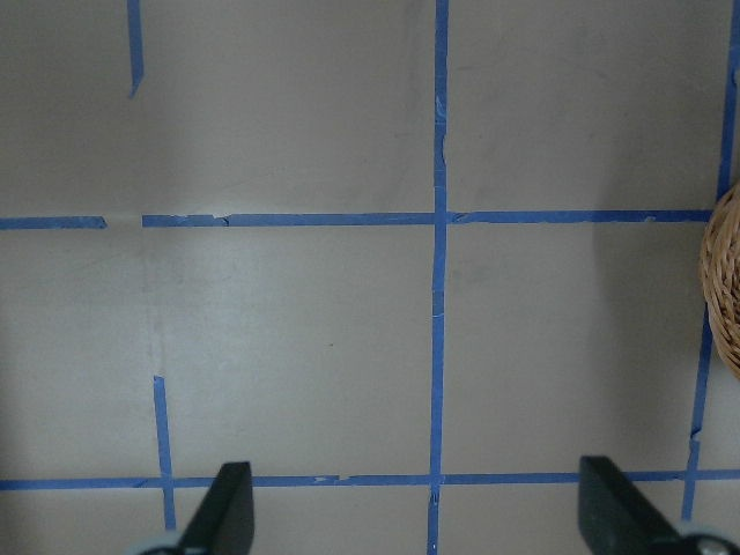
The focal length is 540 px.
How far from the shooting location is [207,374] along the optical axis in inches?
18.58

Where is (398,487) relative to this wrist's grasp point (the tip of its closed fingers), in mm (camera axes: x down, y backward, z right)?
(135, -333, 12)

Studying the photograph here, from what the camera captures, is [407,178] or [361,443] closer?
[407,178]

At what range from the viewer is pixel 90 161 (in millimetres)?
439

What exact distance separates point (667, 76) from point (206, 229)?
0.396m

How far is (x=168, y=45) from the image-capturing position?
1.389 ft

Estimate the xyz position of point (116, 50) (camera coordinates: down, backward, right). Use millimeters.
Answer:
(-180, -424, -203)

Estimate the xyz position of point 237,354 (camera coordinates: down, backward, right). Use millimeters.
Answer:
(67, -469, -118)

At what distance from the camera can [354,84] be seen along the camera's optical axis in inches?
16.92

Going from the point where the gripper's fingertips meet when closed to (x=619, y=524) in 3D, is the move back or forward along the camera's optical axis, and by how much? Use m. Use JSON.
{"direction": "back", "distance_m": 0.039}

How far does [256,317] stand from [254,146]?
0.471ft

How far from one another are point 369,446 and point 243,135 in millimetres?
291

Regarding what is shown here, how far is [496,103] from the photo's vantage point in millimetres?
434

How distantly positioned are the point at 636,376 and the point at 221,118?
41.9 cm

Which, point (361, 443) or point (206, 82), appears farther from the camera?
point (361, 443)

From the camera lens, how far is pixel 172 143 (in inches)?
17.19

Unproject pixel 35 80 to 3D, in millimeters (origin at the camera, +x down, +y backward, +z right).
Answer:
(-158, -428, -270)

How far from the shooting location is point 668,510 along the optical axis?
0.501 metres

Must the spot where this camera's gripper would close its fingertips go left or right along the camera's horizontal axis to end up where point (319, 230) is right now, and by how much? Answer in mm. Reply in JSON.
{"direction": "left", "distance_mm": 56}

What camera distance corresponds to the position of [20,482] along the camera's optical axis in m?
0.490

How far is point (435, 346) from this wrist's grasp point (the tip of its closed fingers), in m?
0.313

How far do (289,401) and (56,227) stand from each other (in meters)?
0.246

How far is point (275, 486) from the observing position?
0.492m

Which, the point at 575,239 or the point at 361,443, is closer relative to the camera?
the point at 575,239

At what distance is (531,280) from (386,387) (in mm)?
157
